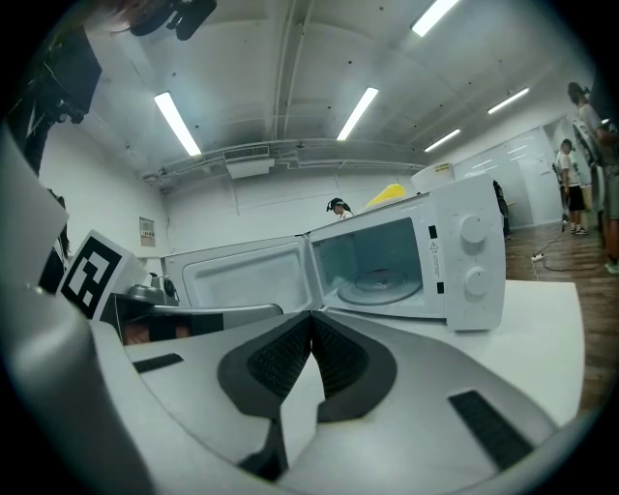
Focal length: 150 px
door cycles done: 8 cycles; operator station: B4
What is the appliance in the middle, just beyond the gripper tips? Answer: A white microwave
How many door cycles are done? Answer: 8 door cycles are done.
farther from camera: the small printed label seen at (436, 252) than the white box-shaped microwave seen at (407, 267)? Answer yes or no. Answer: no
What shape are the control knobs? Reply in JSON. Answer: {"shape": "round"}
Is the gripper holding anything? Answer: No, the gripper doesn't appear to be holding anything.
